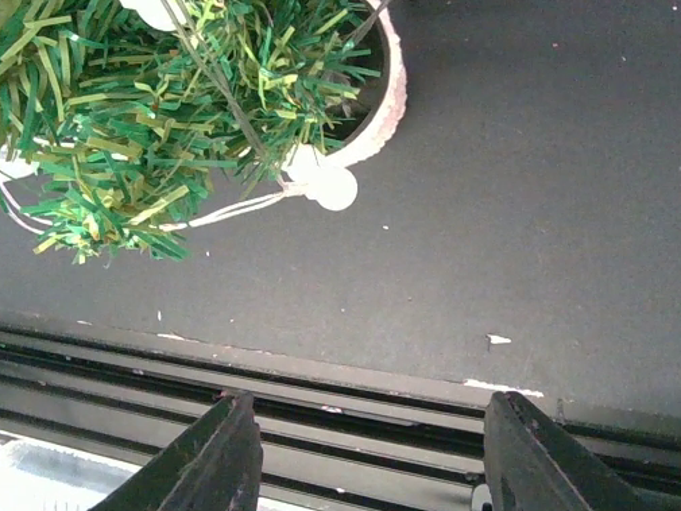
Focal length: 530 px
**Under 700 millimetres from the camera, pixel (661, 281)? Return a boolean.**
True

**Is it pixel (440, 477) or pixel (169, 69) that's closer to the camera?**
Pixel (169, 69).

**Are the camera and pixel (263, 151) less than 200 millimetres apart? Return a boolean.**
True

